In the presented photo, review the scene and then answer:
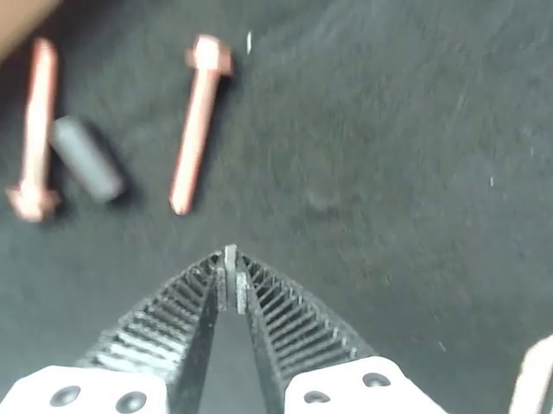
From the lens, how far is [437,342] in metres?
0.196

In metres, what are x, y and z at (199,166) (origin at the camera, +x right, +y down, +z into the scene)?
(-0.032, -0.016, 0.181)

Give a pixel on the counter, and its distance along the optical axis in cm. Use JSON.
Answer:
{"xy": [389, 172], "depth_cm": 17.9}

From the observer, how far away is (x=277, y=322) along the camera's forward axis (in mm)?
100

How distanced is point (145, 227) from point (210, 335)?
0.281ft

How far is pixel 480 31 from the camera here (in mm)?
167

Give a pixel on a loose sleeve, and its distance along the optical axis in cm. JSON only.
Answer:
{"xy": [87, 159], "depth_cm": 17.3}

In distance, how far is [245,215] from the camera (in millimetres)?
182

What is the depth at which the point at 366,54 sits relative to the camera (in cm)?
16.9

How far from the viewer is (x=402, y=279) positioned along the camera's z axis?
0.189m

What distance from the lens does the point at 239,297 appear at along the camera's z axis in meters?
0.125

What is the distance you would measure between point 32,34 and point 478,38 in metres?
0.190

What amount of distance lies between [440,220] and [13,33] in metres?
0.203

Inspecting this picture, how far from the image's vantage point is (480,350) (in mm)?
198

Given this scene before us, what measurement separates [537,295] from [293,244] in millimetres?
123

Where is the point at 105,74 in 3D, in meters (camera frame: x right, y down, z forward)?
(-0.071, -0.055, 0.171)
